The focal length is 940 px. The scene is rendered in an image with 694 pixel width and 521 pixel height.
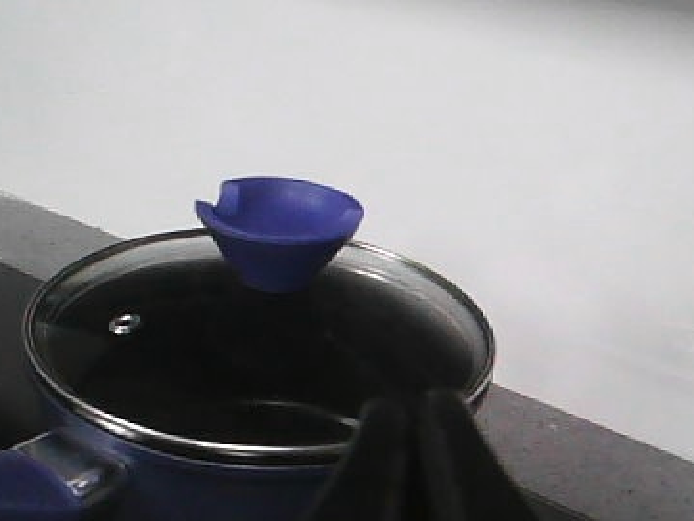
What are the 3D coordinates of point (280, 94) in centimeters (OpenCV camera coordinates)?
(-4.5, -11.3, 64.2)

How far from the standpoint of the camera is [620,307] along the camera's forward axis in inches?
22.00

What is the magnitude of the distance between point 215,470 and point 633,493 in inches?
12.91

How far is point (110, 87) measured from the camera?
726mm

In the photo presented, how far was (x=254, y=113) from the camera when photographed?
2.166ft

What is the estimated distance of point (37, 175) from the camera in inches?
31.56

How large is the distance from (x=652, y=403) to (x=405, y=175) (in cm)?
20.9

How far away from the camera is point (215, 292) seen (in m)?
0.384

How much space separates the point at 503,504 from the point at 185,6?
62.5cm

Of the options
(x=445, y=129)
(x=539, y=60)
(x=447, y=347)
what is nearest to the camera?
(x=447, y=347)

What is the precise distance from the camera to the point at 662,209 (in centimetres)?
52.5

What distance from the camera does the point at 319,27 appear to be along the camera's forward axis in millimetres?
608

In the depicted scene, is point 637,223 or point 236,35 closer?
point 637,223

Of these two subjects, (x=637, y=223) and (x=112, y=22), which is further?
(x=112, y=22)

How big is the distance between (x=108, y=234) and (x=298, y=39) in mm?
254

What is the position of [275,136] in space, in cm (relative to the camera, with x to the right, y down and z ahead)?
(-5.0, -8.6, 65.6)

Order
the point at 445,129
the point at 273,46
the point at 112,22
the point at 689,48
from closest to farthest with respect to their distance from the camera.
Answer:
1. the point at 689,48
2. the point at 445,129
3. the point at 273,46
4. the point at 112,22

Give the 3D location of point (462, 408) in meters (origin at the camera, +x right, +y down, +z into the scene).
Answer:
(0.013, 0.016, 0.105)

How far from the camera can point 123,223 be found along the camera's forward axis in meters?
0.765

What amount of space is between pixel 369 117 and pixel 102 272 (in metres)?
0.268

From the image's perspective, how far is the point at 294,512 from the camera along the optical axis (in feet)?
0.976

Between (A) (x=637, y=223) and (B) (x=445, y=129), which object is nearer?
(A) (x=637, y=223)

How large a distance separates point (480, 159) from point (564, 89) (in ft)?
0.233
